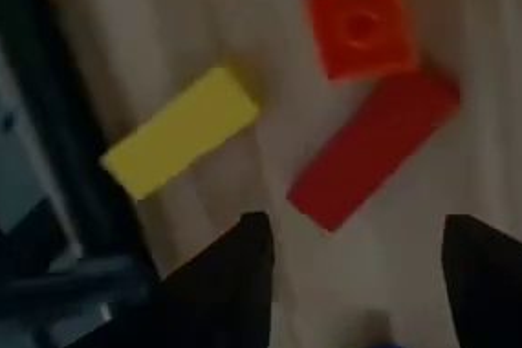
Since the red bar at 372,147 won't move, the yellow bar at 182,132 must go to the right in the image to meet it.
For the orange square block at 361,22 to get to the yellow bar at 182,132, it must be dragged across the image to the left.
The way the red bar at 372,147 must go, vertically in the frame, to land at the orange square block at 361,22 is up.
